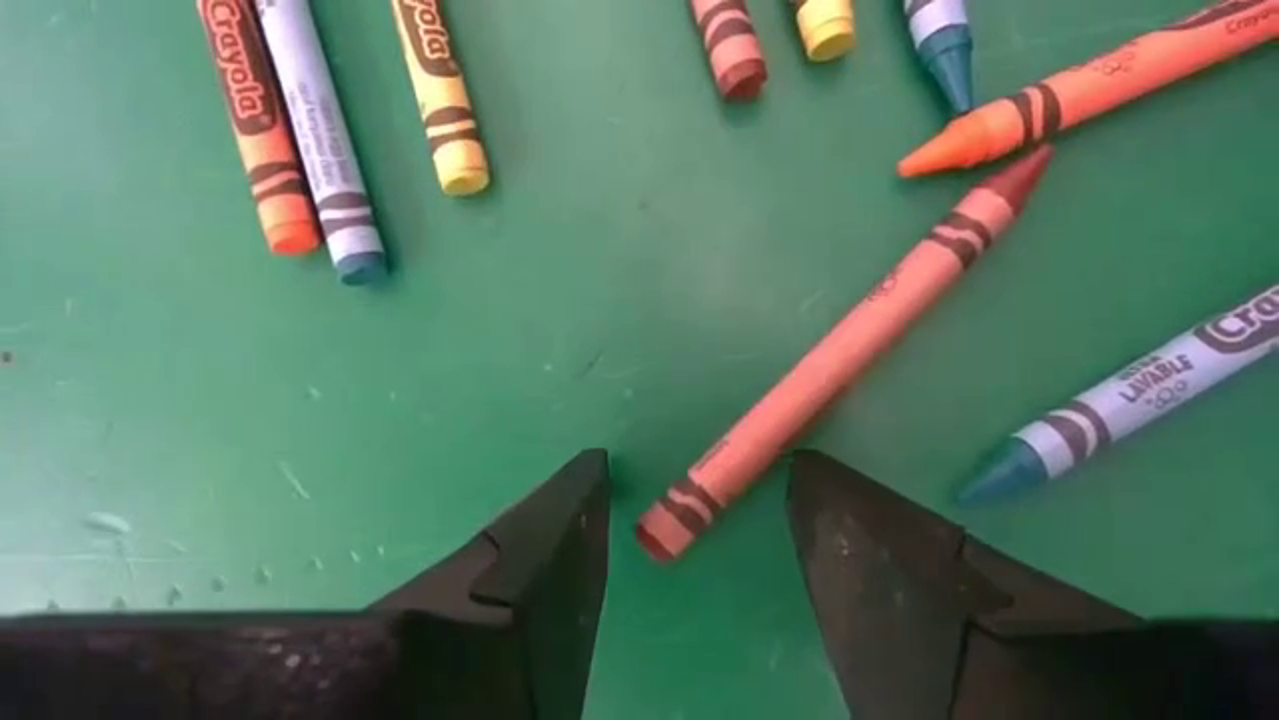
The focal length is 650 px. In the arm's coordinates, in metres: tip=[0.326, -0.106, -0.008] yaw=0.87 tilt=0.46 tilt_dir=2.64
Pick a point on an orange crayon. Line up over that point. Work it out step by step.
Orange crayon: at (1210, 47)
Spot straight below the gripper: (705, 478)
Offset right in the image ≈ 0.078 m
Offset up in the image ≈ 0.066 m
Image right, in the arm's axes = (cos(yaw), sin(yaw)) = (cos(0.87), sin(0.87)) = (0.645, 0.764)
Image up, in the arm's axes = (-sin(yaw), cos(yaw)) = (-0.764, 0.645)
Move = offset right * image right + offset up * image up = 0.078 * (0.645, 0.764) + 0.066 * (-0.764, 0.645) = (0.000, 0.102) m
New position = tip + move = (0.326, -0.106) + (0.000, 0.102) = (0.326, -0.004) m
Distance to move = sqrt(0.000^2 + 0.102^2) = 0.102 m
Lined up already (within 0.02 m)? 0.102 >= 0.02, so no
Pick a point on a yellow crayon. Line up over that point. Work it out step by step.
Yellow crayon: at (460, 159)
Spot straight below the gripper: (705, 478)
Offset right in the image ≈ -0.039 m
Offset up in the image ≈ 0.052 m
Image right, in the arm's axes = (cos(yaw), sin(yaw)) = (cos(0.87), sin(0.87)) = (0.645, 0.764)
Image up, in the arm's axes = (-sin(yaw), cos(yaw)) = (-0.764, 0.645)
Move = offset right * image right + offset up * image up = -0.039 * (0.645, 0.764) + 0.052 * (-0.764, 0.645) = (-0.065, 0.004) m
New position = tip + move = (0.326, -0.106) + (-0.065, 0.004) = (0.261, -0.102) m
Distance to move = sqrt((-0.065)^2 + 0.004^2) = 0.065 m
Lined up already (within 0.02 m)? 0.065 >= 0.02, so no
